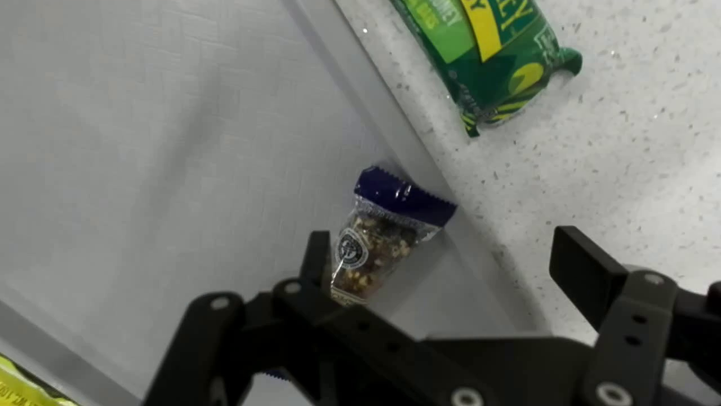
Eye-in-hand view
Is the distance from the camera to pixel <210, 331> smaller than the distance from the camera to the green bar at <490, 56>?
yes
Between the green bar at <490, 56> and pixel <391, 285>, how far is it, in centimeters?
Around 13.7 cm, point to point.
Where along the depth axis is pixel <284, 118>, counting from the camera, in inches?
Around 7.4 in.
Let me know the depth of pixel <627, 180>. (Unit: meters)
It's 0.195 m away.
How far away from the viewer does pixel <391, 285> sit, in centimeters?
23.5 cm from the camera.
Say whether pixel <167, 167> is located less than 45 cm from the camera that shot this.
yes
